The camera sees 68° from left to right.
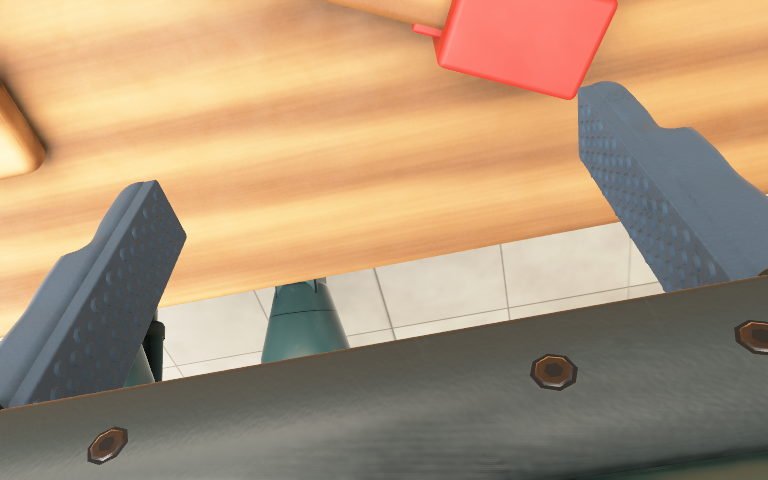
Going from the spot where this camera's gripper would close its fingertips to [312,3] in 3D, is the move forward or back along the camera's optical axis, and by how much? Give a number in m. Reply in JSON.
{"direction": "forward", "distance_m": 0.157}

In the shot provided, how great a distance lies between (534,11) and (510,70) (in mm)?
29

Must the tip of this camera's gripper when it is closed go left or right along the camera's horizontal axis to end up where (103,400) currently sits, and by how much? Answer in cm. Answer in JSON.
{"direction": "left", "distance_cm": 3.0}

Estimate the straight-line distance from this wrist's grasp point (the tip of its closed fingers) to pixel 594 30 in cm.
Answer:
17.8

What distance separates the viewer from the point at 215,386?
2.68 inches

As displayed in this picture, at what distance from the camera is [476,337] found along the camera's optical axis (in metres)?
0.07

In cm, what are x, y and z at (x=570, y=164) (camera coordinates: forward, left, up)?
(37.1, -12.2, 4.9)

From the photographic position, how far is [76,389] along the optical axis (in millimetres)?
104

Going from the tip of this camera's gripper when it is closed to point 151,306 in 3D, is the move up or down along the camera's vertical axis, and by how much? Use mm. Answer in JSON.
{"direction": "down", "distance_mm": 35}

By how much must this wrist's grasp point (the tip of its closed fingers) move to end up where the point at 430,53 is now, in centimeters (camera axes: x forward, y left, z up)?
(17.4, -3.1, 8.8)

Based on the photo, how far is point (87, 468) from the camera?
63mm

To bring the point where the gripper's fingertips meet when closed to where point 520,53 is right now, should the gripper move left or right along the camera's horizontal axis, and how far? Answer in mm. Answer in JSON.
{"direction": "right", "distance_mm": 71}

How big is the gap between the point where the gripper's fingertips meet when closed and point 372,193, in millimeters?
230

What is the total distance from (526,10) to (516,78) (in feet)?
0.11

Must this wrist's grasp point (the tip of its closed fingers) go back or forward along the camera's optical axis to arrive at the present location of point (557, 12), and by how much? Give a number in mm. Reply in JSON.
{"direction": "forward", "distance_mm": 115}

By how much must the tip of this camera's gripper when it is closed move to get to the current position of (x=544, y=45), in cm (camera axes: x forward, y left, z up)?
(12.4, -8.2, 7.5)

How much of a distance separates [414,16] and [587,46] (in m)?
0.09

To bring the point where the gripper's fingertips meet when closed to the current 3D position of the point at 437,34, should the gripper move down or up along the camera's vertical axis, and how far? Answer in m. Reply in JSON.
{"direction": "up", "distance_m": 0.085}

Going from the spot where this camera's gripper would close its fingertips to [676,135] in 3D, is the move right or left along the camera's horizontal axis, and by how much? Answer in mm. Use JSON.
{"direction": "right", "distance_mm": 62}

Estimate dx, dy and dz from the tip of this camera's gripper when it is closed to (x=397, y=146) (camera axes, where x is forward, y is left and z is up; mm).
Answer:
(209, -13, 40)
